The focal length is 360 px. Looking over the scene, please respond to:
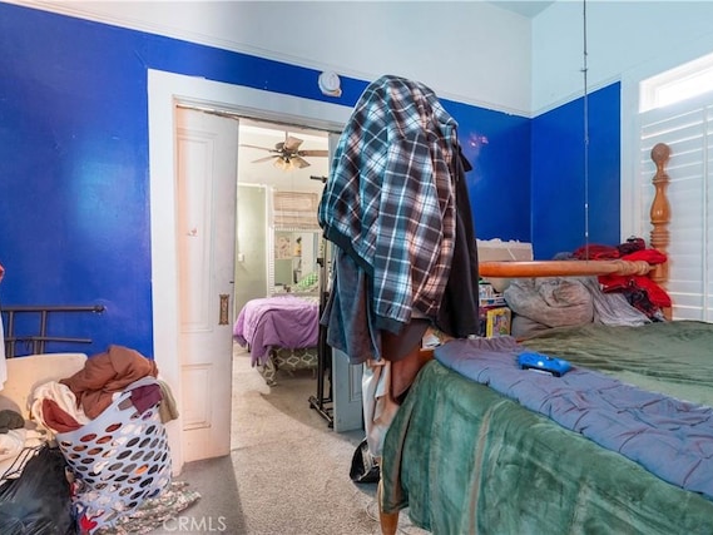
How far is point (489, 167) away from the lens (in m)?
2.73

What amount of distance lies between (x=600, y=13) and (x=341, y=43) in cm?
166

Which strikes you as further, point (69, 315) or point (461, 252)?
point (69, 315)

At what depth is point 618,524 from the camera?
1.91 feet

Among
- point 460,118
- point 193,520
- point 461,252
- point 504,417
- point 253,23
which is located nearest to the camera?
point 504,417

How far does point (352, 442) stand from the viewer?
7.57ft

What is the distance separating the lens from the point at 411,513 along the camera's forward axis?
1144mm

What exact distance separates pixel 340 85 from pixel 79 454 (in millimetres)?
2284

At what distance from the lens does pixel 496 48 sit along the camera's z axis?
106 inches

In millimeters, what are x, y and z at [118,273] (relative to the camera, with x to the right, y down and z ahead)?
(-1194, 32, 1823)

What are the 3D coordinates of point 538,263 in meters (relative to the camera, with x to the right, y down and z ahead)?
(0.73, -0.01, 1.45)

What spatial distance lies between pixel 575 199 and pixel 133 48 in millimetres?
2788

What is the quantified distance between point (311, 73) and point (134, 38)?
35.9 inches

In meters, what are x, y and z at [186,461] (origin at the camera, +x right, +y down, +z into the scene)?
(-0.98, 1.12, 2.09)

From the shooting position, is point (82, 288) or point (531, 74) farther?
point (531, 74)

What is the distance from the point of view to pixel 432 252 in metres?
1.03

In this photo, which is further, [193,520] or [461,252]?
[193,520]

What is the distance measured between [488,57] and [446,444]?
2.74 metres

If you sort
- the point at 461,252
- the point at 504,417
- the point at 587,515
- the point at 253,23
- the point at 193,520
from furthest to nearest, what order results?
the point at 253,23 → the point at 193,520 → the point at 461,252 → the point at 504,417 → the point at 587,515

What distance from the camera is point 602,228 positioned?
2.33 metres

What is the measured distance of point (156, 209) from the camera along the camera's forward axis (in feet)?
6.15

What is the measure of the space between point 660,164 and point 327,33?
204 centimetres

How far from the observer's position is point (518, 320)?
1.79 m
